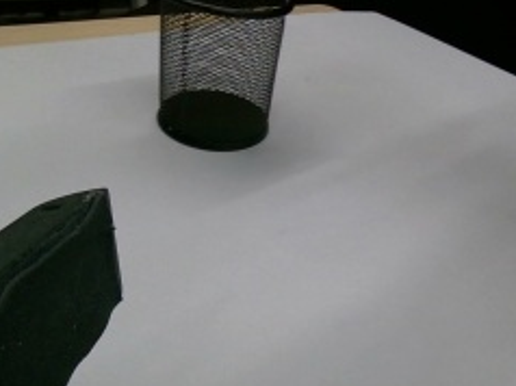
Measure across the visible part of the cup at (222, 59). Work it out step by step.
Physical size: about 7.6 cm
Endpoints: (161, 59), (278, 59)
Apparent size = 278 - 161 = 117 px
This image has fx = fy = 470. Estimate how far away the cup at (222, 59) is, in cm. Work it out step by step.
Depth = focal length * physical size / apparent size = 470 * 7.6 / 117 = 30.5 cm
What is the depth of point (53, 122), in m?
0.319
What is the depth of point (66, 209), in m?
0.081
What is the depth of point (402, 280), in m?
0.268
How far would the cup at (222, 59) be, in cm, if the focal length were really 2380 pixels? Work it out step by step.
Depth = focal length * physical size / apparent size = 2380 * 7.6 / 117 = 154.6 cm
